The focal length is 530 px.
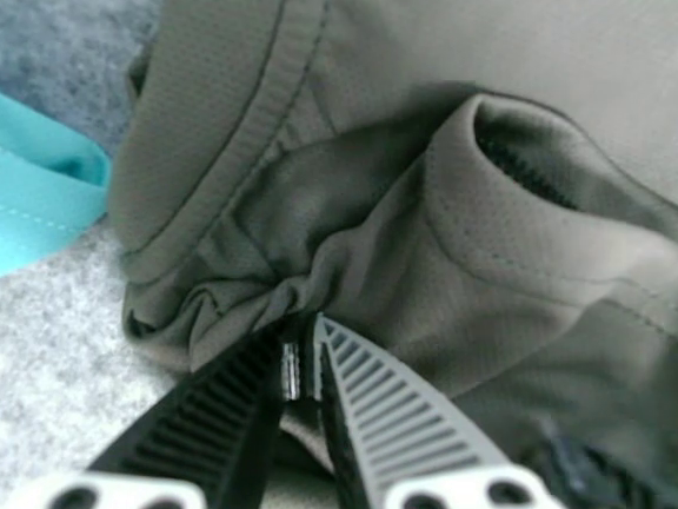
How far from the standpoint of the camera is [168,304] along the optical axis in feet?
0.42

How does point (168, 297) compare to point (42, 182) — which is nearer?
point (42, 182)

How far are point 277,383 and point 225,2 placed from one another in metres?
0.08

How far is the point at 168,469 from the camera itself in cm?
8.1

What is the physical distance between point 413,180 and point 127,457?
81mm

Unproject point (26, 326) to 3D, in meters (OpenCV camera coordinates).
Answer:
(-0.073, 0.017, 0.123)

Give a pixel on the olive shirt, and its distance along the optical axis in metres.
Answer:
(512,72), 0.115 metres

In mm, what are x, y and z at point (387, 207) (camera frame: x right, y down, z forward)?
(11, -11, 126)

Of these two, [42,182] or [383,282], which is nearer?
[42,182]

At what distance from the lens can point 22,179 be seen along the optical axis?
0.298ft

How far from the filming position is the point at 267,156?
0.12 m

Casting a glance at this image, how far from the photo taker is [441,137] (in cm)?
11.7

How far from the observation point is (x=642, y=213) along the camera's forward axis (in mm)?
130

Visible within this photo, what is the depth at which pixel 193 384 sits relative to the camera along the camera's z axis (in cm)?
10.1

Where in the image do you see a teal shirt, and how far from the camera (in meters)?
[8,191], 0.091 meters

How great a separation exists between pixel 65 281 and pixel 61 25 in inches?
2.14

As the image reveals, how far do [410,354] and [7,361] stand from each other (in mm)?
97

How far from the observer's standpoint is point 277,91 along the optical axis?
10.9 centimetres
